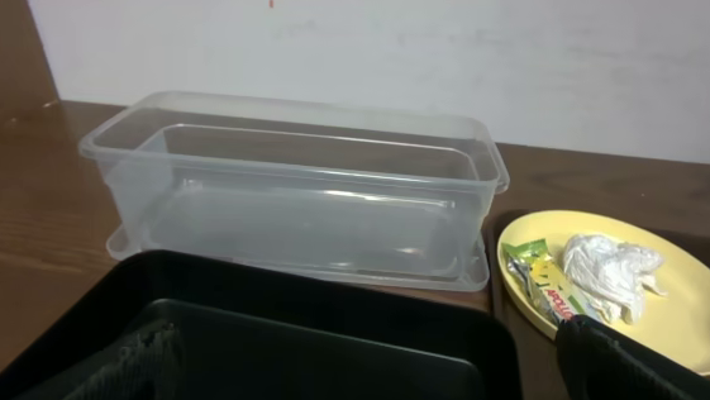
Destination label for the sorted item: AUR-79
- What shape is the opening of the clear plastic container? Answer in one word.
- Rectangular
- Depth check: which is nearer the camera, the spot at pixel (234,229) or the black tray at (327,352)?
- The black tray at (327,352)
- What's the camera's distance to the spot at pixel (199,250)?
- 356 mm
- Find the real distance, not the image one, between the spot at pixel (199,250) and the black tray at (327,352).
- 148 mm
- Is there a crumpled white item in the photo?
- Yes, there is a crumpled white item in the photo.
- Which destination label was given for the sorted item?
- The destination label given for the sorted item is AUR-79.
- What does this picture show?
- It shows a clear plastic container, a black tray and a yellow plate holding a wrapper and a crumpled white item, all on a brown wooden surface.
